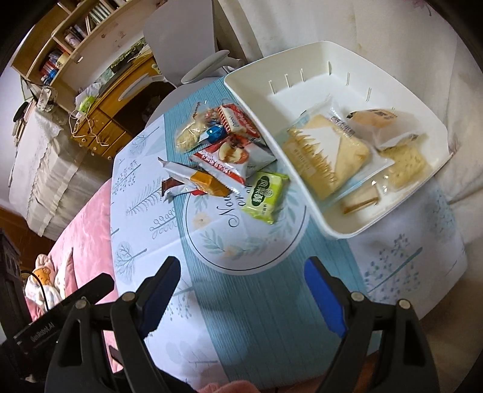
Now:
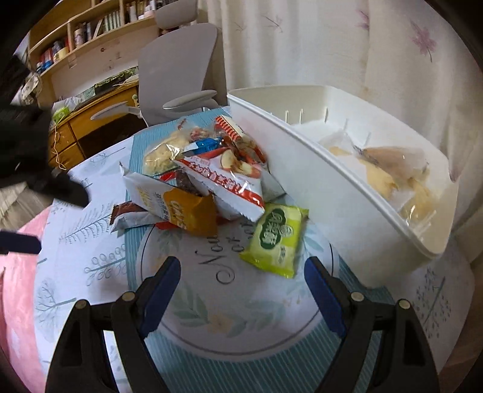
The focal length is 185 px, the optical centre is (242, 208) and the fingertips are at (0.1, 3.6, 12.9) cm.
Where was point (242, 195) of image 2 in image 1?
[232, 177]
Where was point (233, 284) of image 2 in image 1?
[238, 227]
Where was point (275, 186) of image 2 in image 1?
[265, 158]
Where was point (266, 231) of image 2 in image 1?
[255, 193]
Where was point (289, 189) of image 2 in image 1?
[278, 158]
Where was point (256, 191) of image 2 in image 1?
[240, 174]
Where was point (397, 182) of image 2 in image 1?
[370, 153]
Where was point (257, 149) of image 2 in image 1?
[249, 131]
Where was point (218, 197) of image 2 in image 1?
[219, 180]
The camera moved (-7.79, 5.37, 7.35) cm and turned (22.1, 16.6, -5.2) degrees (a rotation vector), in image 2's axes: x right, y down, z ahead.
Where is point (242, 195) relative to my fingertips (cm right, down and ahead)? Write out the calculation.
Same point in image 1: (232, 177)
Lens distortion: small
With the camera's turn undone = (232, 177) rotated by (-22.1, -16.6, 5.2) degrees = (174, 247)
Shift in x = 174 - 242 = -68 px
Pixels from centre = 174 - 242 = -68 px
Depth = (focal length * move right - pixels from centre * move ahead) / shift = (185 * (-7.79) - (-68) * 7.35) / (-68) = (-1441.15 - (-499.8)) / (-68) = -941.35 / (-68) = 13.8 cm
Right of the camera = (x - centre x) * depth / focal length = (242 - 242) * 13.8 / 185 = 0.0 cm
Down from the camera = (y - centre y) * depth / focal length = (195 - 208) * 13.8 / 185 = -1.0 cm
Offset = (right, down, depth) - fingertips = (0.0, -1.0, 13.8) - (0.1, 3.6, 12.9) = (-0.1, -4.6, 0.9) cm
Between the fingers? no
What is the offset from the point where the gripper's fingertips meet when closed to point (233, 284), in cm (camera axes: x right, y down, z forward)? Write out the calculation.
Same point in image 1: (238, 227)
Lens distortion: small
With the camera's turn undone = (238, 227) rotated by (-22.1, -16.6, 5.2) degrees = (172, 307)
Shift in x = 172 - 233 = -61 px
Pixels from centre = 172 - 242 = -70 px
Depth = (focal length * move right - pixels from centre * move ahead) / shift = (185 * (-7.79) - (-70) * 7.35) / (-61) = (-1441.15 - (-514.5)) / (-61) = -926.65 / (-61) = 15.2 cm
Right of the camera ≈ -0.8 cm
Down from the camera ≈ 6.6 cm
Offset = (right, down, depth) - fingertips = (-0.8, 6.6, 15.2) - (0.1, 3.6, 12.9) = (-0.9, 3.0, 2.3) cm
Between the fingers? no
